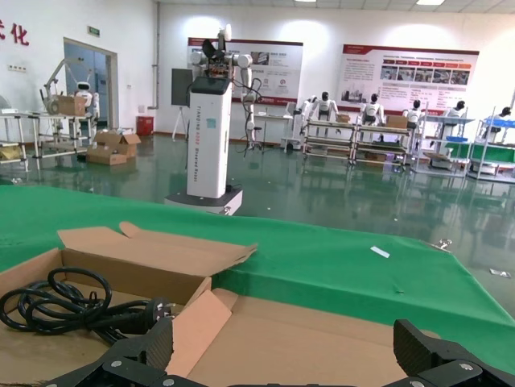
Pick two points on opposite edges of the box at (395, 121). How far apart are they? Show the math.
Actual span: about 32.8 cm
Edges: (387, 120), (406, 123)
Span in pixels = sqrt((406 - 387)^2 + (123 - 120)^2) = 19 px
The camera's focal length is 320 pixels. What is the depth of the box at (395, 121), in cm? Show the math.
Distance = focal length * actual span / span in pixels = 320 * 32.8 / 19 = 552.4 cm
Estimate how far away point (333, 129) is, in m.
6.115
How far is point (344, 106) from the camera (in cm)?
634.4
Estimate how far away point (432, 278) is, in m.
0.565
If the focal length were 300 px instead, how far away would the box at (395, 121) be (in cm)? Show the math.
Distance = focal length * actual span / span in pixels = 300 * 32.8 / 19 = 517.9 cm
